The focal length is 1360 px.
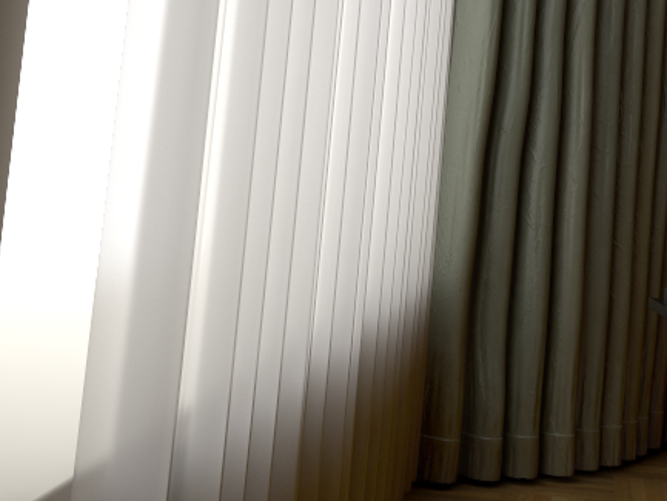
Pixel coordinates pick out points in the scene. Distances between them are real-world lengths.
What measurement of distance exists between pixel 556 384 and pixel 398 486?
2.17 feet

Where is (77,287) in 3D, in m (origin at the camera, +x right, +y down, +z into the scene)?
(-0.44, 0.06, 2.48)

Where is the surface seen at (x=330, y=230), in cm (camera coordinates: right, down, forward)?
(0, -3, 189)

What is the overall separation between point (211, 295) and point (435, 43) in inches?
59.5

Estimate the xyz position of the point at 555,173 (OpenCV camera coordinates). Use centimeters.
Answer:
(53, -18, 324)

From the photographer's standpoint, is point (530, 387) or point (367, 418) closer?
point (367, 418)

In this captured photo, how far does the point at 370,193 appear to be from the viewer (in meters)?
2.09

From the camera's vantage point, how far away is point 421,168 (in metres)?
2.74

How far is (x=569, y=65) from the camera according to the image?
3263 mm

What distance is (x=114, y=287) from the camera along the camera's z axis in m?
1.10

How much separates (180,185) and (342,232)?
2.80 ft

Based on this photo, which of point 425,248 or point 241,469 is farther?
point 425,248

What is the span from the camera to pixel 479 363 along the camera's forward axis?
324cm

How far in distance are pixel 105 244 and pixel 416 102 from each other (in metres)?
1.51

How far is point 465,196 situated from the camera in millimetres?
3141

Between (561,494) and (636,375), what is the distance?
1.44 ft

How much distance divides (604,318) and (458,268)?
0.45 meters

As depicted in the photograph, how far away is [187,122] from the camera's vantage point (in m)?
1.14

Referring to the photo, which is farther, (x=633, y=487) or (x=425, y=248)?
(x=633, y=487)

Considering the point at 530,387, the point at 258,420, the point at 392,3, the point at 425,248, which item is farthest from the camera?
the point at 530,387

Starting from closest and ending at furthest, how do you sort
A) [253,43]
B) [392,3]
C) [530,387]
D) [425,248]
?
1. [253,43]
2. [392,3]
3. [425,248]
4. [530,387]

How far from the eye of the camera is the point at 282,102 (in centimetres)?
142

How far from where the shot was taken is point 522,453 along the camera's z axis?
10.7ft
